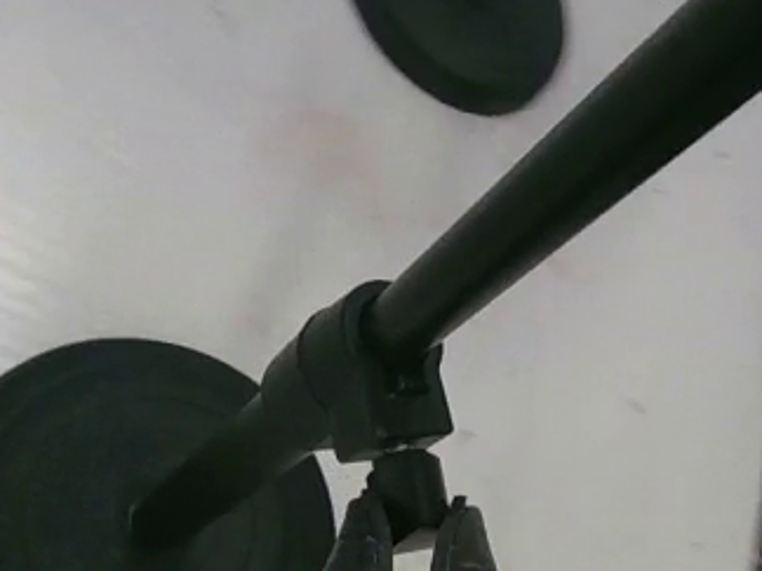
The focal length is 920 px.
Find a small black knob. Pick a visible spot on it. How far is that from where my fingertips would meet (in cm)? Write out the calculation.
Where the fingertips would meet: pixel (425, 529), depth ≈ 14.9 cm
Small black knob: pixel (408, 480), depth ≈ 14.3 cm
Forward = object depth − fingertip depth = 14.3 − 14.9 = -0.6 cm
Right of the fingertips ≈ -0.2 cm
Down from the fingertips ≈ -0.8 cm
Distance = √(forward² + right² + down²) = √((-0.6)² + (-0.2)² + (-0.8)²) = 1.0 cm
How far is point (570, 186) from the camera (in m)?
0.11
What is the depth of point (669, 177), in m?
0.46
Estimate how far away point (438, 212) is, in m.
0.37
